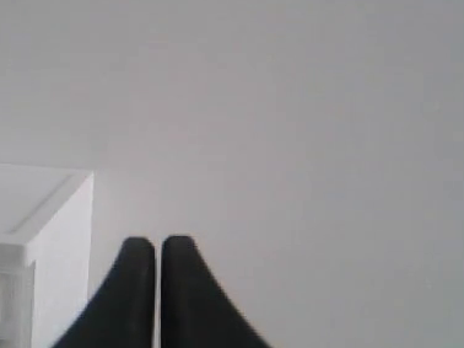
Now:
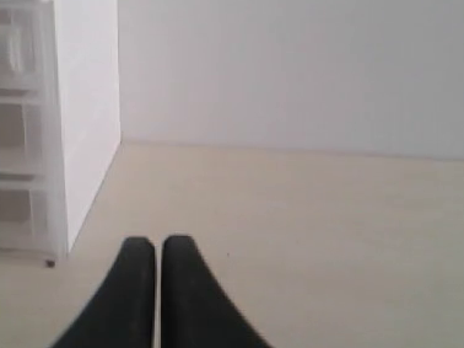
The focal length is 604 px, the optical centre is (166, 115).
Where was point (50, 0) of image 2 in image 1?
[33, 262]
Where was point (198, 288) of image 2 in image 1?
on the gripper
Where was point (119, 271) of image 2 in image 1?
on the gripper
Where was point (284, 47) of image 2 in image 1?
[242, 275]
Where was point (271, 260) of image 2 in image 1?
out of view
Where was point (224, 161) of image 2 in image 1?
out of view
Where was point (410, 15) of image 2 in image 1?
[353, 254]
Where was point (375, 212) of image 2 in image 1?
out of view
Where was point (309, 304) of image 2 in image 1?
out of view
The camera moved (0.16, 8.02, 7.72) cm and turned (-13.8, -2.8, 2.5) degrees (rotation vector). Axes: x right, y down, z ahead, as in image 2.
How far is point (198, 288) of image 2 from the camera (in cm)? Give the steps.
Same point in image 1: it moves with the camera, so can't triangulate
Depth ≈ 9.3 cm
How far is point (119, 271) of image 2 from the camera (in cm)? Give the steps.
Same point in image 1: it moves with the camera, so can't triangulate
Depth ≈ 9.9 cm
